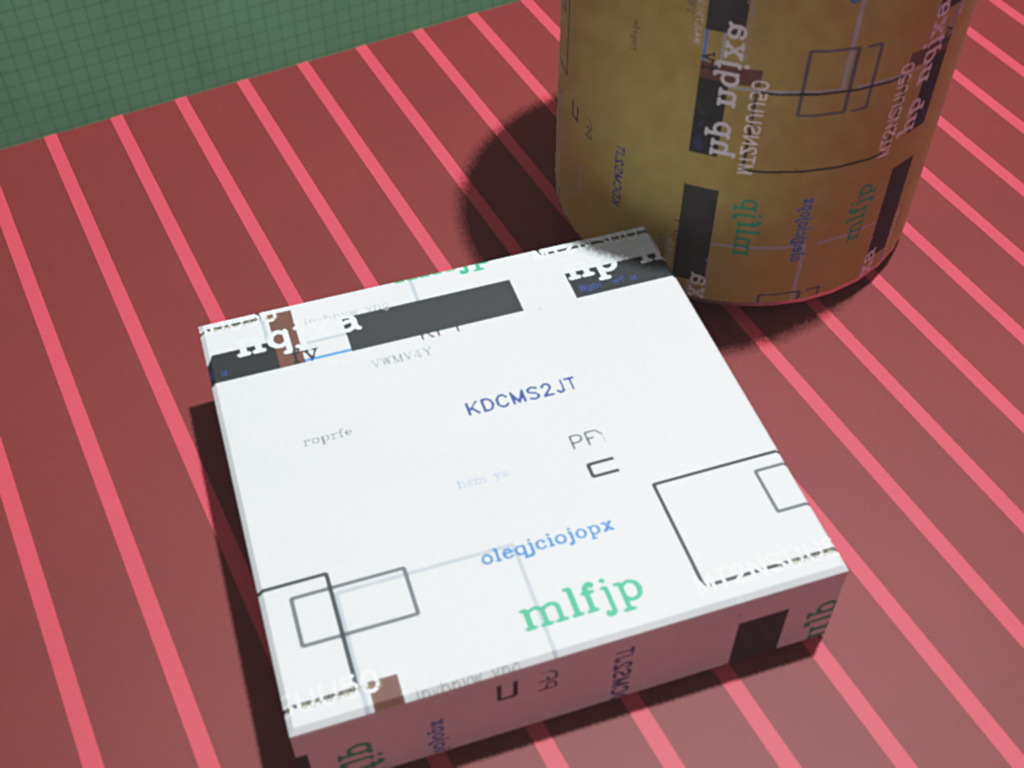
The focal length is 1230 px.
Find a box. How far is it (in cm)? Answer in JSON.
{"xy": [504, 500], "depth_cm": 18.8}
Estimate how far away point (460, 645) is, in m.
0.17
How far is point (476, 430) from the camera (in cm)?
19.7
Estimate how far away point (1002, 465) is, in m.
0.22
